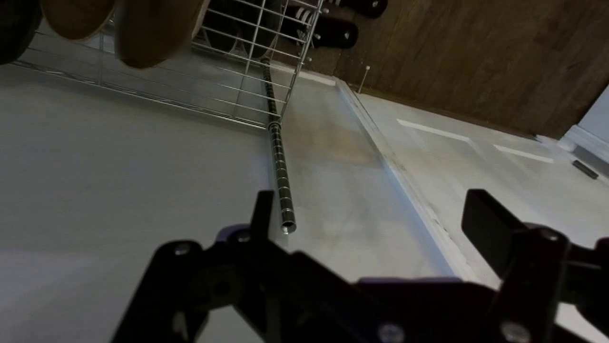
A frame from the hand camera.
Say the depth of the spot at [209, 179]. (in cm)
~54.0 centimetres
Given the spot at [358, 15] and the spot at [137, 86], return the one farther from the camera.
The spot at [358, 15]
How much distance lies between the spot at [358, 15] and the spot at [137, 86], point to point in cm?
~80.2 centimetres
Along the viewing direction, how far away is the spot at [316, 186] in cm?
~63.8 centimetres
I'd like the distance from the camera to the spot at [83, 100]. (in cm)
~60.3 centimetres
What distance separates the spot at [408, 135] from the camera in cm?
~108.3 centimetres
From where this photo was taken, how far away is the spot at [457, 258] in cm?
~57.8 centimetres
